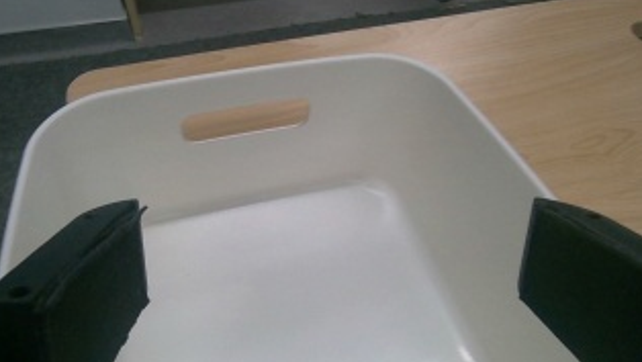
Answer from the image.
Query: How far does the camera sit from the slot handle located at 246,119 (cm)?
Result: 33.3
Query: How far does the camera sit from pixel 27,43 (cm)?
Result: 129.1
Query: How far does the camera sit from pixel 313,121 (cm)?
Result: 25.6
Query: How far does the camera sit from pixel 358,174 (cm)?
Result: 30.0
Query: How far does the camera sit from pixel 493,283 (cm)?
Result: 22.1
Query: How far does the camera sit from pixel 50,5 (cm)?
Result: 124.4
